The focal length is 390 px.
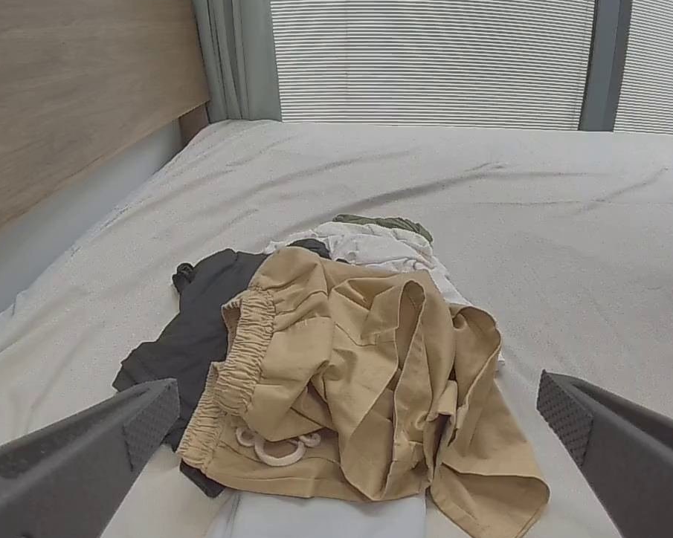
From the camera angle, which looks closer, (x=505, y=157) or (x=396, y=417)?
(x=396, y=417)

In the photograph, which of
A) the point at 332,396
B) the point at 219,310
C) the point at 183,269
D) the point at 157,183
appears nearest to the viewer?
the point at 332,396

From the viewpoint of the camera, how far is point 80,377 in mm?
402

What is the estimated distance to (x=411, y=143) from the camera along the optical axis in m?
1.106

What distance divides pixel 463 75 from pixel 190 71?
1031mm

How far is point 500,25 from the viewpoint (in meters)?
1.222

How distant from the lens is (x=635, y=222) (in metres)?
0.682

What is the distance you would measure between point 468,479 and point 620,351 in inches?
10.87

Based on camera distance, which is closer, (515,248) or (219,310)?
(219,310)

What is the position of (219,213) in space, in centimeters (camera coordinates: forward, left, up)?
(74.5, 23.4, 10.5)

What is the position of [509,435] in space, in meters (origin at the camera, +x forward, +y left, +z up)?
(0.349, -0.163, -0.166)

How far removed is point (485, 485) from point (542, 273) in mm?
371

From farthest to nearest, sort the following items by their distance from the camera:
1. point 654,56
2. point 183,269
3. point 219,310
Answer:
point 654,56 > point 183,269 > point 219,310

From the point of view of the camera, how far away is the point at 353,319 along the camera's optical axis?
0.409 meters

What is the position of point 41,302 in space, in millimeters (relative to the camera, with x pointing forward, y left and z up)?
(484, 424, -65)

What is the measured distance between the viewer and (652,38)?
3.589 ft

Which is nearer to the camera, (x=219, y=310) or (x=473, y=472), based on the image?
(x=473, y=472)

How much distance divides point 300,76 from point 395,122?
0.422 metres

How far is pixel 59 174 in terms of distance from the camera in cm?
61.4

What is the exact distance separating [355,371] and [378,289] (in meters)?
0.126

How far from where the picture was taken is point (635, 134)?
4.103ft

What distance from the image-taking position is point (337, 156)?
1004 mm

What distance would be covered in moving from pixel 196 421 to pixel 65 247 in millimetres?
568
